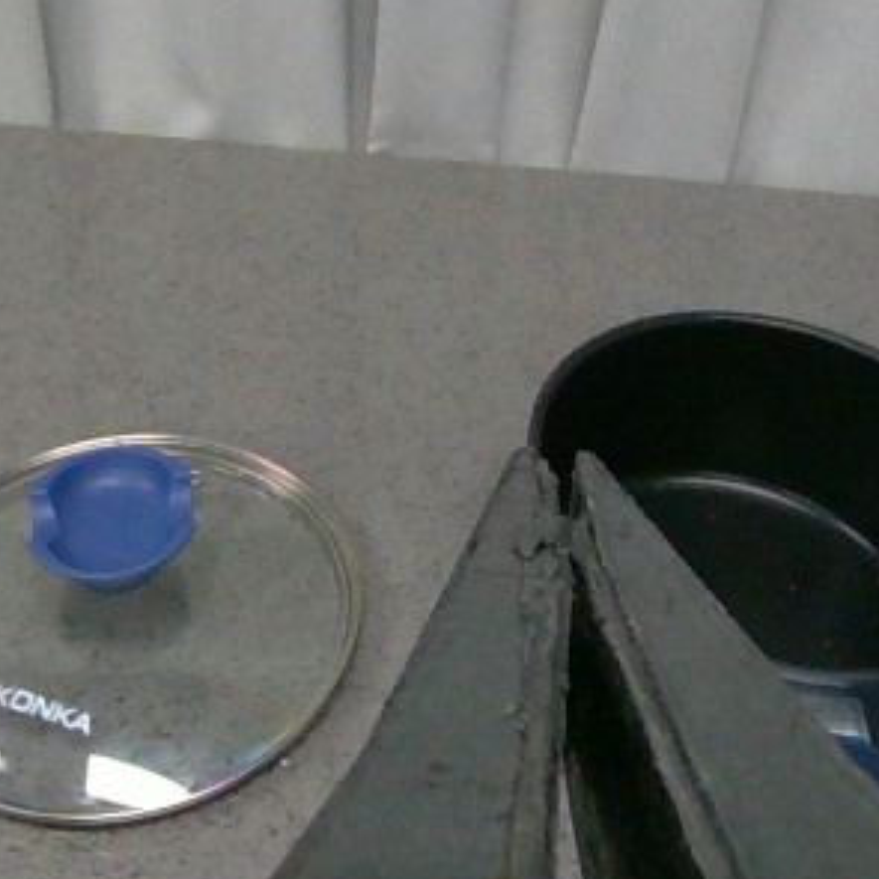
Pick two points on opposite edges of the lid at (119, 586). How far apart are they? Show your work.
Real size ≈ 12.5 cm
Edges: (119, 436), (119, 820)
Size in the image = 820 - 436 = 384 px
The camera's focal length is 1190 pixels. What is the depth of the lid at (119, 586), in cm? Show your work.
Distance from the camera = focal length · real size / size in the image = 1190 · 12.5 / 384 = 38.7 cm
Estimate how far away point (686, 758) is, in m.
0.066
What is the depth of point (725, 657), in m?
0.074
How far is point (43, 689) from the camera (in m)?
0.396
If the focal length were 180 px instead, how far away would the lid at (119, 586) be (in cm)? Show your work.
Distance from the camera = focal length · real size / size in the image = 180 · 12.5 / 384 = 5.9 cm
